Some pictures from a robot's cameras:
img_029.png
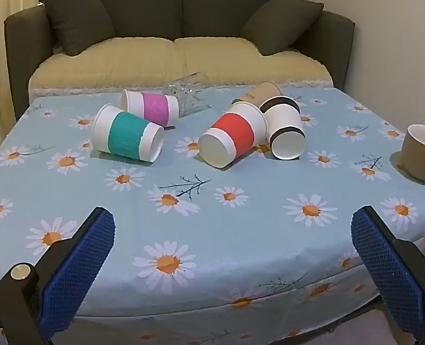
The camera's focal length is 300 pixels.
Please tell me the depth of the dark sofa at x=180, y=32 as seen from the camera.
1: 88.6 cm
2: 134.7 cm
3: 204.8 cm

2

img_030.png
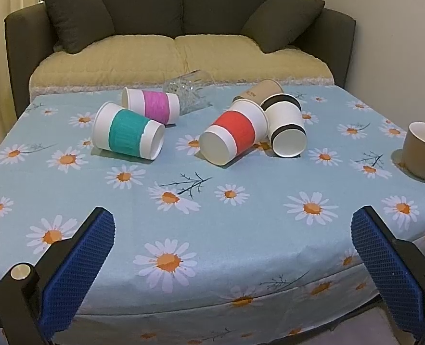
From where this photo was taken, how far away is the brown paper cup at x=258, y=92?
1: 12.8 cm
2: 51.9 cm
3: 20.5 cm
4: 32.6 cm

2

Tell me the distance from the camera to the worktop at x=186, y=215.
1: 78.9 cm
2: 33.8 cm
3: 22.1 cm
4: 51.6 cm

2

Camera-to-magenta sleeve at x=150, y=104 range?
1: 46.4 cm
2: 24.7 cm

1

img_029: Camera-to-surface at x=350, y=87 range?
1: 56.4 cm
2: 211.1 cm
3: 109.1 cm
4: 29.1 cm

3

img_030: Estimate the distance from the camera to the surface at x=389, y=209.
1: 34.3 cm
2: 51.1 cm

1

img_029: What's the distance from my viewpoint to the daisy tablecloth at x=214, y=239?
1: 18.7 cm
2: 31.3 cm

2

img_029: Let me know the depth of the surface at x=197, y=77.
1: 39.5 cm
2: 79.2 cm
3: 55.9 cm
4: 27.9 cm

3

